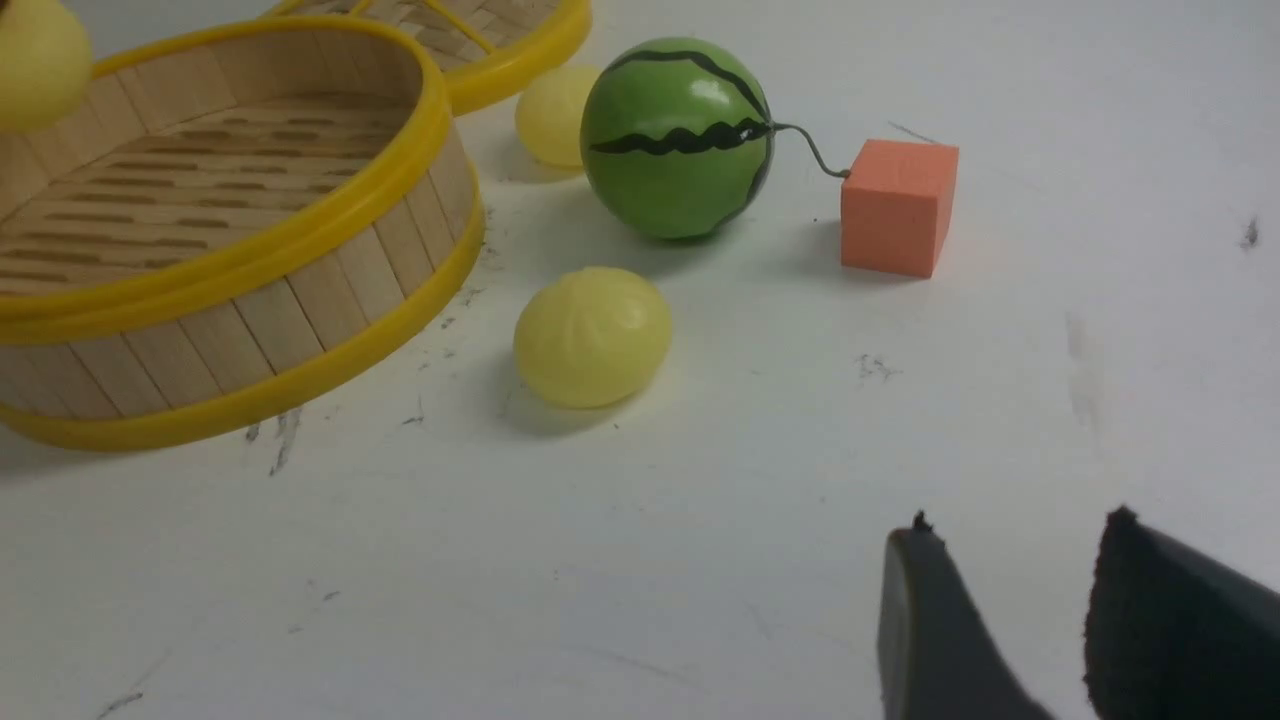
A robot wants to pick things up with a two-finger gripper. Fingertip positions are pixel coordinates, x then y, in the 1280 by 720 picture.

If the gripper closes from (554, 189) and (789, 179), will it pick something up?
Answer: No

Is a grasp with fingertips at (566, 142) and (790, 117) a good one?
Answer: Yes

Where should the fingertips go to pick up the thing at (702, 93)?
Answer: [[561, 166], [791, 115]]

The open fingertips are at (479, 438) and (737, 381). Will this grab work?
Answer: No

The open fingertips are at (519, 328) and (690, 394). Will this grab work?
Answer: Yes

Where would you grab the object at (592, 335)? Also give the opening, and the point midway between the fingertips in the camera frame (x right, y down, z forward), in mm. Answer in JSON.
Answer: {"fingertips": [[475, 377], [715, 320]], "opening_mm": 87, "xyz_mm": [-22, -10, 321]}

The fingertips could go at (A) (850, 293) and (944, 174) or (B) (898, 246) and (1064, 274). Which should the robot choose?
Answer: A

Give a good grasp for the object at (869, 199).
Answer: [[825, 220], [978, 240]]

